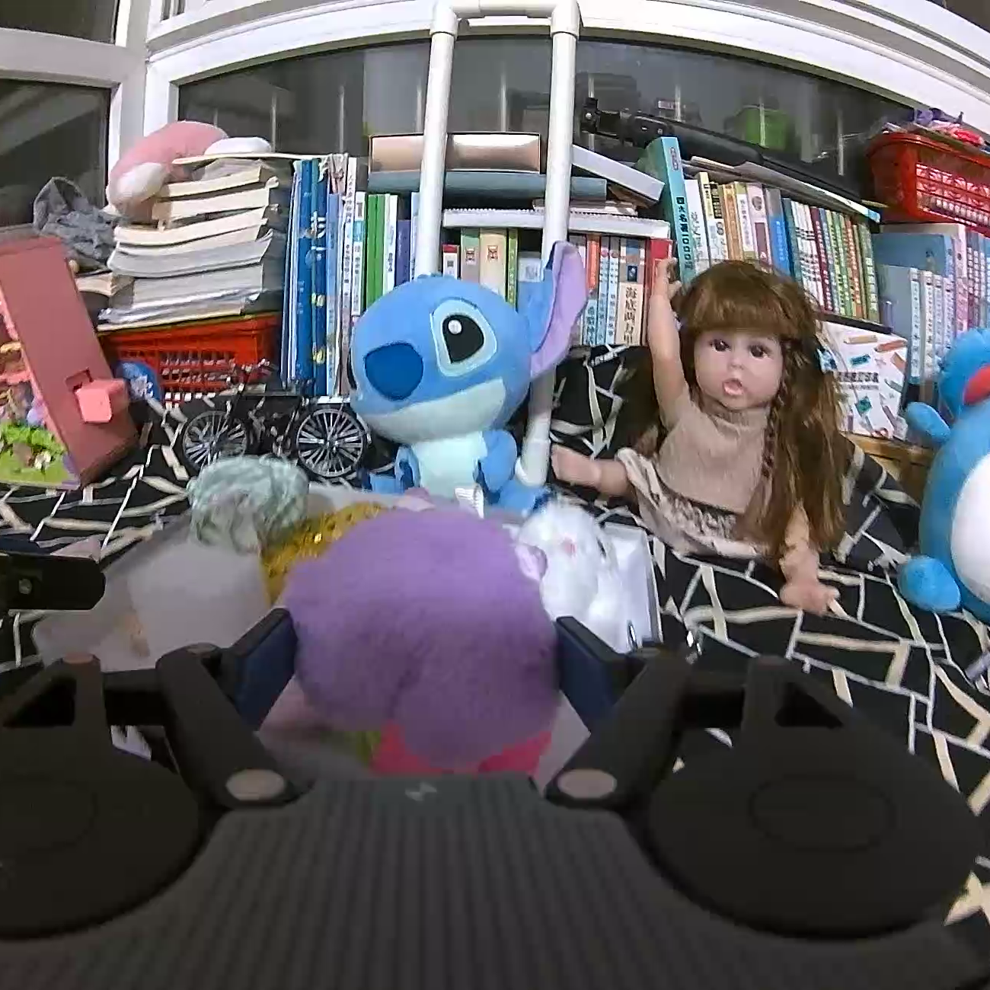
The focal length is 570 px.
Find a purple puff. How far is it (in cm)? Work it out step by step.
Position in the image: (423, 627)
Endpoints: (304, 690), (538, 591)
Apparent size = √((538 - 304)² + (690 - 591)²) = 254 px
Actual size ≈ 6.6 cm
Depth = focal length × actual size / apparent size = 570 × 6.6 / 254 = 14.8 cm
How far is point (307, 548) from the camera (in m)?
0.33
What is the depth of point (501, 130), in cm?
67.4
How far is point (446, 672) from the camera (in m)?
0.14
